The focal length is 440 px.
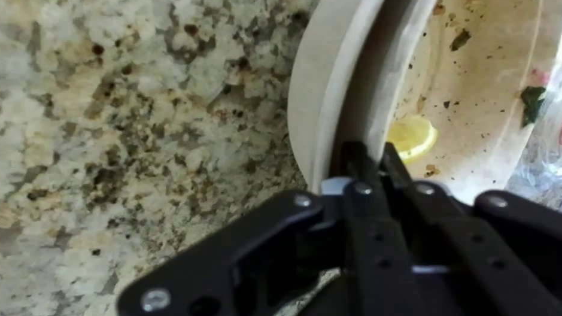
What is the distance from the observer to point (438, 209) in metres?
0.12

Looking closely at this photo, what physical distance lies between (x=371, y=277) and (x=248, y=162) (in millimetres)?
177

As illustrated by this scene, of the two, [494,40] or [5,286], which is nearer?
[5,286]

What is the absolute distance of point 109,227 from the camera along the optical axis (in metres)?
0.22

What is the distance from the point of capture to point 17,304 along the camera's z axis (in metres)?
0.21

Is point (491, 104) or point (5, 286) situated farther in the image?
point (491, 104)

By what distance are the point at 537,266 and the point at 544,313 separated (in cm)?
4.0

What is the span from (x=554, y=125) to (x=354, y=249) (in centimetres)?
44.9

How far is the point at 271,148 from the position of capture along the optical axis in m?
0.26

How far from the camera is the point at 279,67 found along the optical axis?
239 millimetres

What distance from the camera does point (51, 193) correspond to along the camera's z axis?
198 mm

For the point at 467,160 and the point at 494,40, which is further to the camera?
the point at 467,160

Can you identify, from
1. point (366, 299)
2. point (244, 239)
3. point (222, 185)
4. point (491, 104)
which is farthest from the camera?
point (491, 104)

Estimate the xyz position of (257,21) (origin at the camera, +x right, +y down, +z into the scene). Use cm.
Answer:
(-1.2, -6.9, 21.9)

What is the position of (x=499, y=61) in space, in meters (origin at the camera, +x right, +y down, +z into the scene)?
(0.139, -0.061, 0.273)

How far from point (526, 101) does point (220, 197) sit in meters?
0.20

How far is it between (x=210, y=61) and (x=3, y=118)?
9.0cm

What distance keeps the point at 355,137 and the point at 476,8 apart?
0.16 metres

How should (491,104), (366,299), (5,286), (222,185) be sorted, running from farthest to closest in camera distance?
(491,104), (222,185), (5,286), (366,299)

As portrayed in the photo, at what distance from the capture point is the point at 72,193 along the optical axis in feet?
0.67

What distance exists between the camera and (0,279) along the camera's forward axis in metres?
0.20

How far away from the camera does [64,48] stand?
174 mm

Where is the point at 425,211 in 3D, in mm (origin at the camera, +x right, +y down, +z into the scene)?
(39, 14, 118)
